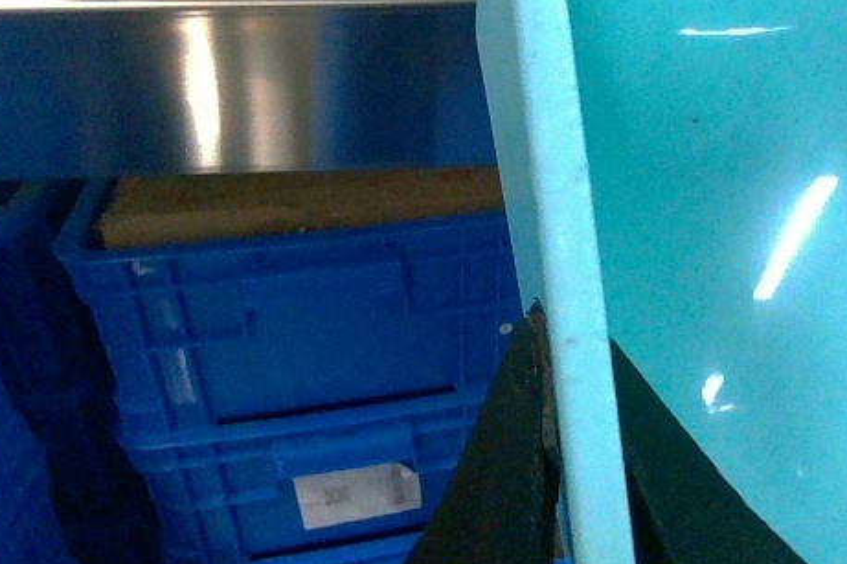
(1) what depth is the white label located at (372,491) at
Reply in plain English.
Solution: I'd say 546 millimetres.
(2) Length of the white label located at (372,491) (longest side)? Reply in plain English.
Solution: 87 millimetres, roughly.
